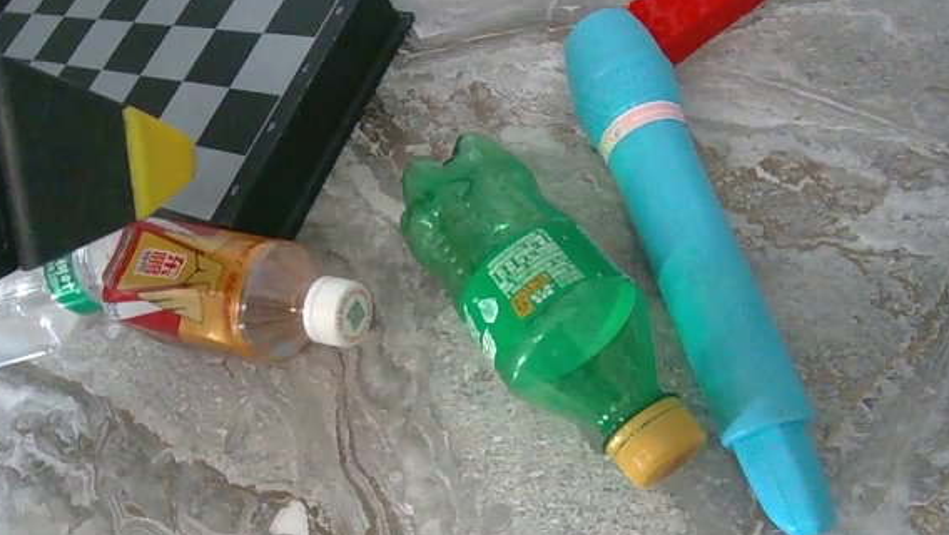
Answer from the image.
Taking the teal tube as reference, the small white scrap appears on the left side in the photo.
Horizontal move in the image needed to bring the small white scrap to the green bottle: right.
The vertical direction in the picture that takes the small white scrap to the green bottle is up.
the on-screen vertical direction for getting the teal tube to the small white scrap is down
